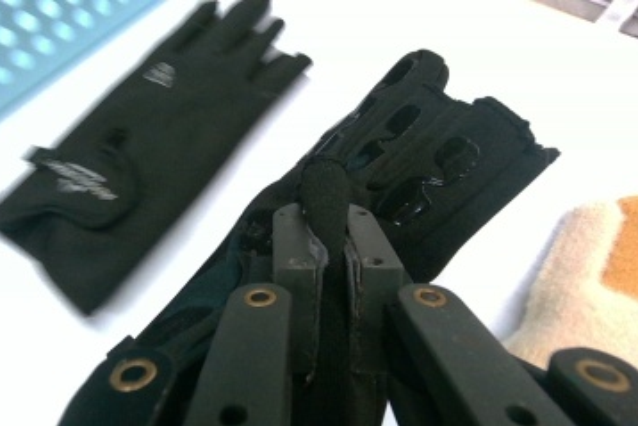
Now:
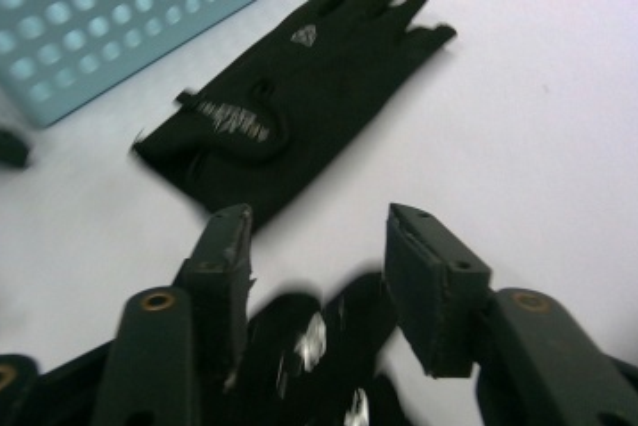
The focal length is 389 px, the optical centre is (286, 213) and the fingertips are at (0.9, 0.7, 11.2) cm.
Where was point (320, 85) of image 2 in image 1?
[173, 133]
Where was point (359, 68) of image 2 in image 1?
[212, 110]
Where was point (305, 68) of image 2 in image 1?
[158, 115]
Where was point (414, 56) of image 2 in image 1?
[267, 92]
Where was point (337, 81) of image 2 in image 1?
[190, 126]
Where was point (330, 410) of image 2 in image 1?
out of view
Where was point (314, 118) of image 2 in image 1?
[164, 171]
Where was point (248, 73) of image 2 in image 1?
[101, 124]
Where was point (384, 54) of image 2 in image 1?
[237, 93]
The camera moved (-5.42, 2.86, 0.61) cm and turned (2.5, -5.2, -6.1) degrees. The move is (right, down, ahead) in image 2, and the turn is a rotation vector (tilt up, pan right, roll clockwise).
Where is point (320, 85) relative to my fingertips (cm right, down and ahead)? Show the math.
Same point in image 1: (173, 133)
Lens distortion: small
With the camera's turn undone = (173, 133) rotated by (-2.5, 5.2, 6.1) degrees = (219, 143)
Disparity in x = 219 - 320 = -101 px
Pixels from centre = 219 - 286 = -67 px
Depth = (focal length × move right - pixels from centre × move ahead) / disparity = (389 × (-5.42) - (-67) × 0.61) / (-101) = (-2108.38 - (-40.87)) / (-101) = -2067.51 / (-101) = 20.5 cm
Right of the camera = (x - centre x) × depth / focal length = (320 - 286) × 20.5 / 389 = 1.8 cm
Down from the camera = (y - centre y) × depth / focal length = (85 - 213) × 20.5 / 389 = -6.7 cm
Offset = (right, down, depth) - fingertips = (1.8, -6.7, 20.5) - (0.9, 0.7, 11.2) = (0.9, -7.4, 9.3) cm
Is that point where the fingertips would close? no
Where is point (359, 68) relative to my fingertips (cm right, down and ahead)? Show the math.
Same point in image 1: (212, 110)
Lens distortion: small
With the camera's turn undone = (212, 110) rotated by (-2.5, 5.2, 6.1) degrees = (259, 124)
Disparity in x = 259 - 359 = -100 px
Pixels from centre = 259 - 286 = -27 px
Depth = (focal length × move right - pixels from centre × move ahead) / disparity = (389 × (-5.42) - (-27) × 0.61) / (-100) = (-2108.38 - (-16.47)) / (-100) = -2091.91 / (-100) = 20.9 cm
Right of the camera = (x - centre x) × depth / focal length = (359 - 286) × 20.9 / 389 = 3.9 cm
Down from the camera = (y - centre y) × depth / focal length = (68 - 213) × 20.9 / 389 = -7.8 cm
Offset = (right, down, depth) - fingertips = (3.9, -7.8, 20.9) - (0.9, 0.7, 11.2) = (3.0, -8.5, 9.7) cm
Is that point where the fingertips would close? no
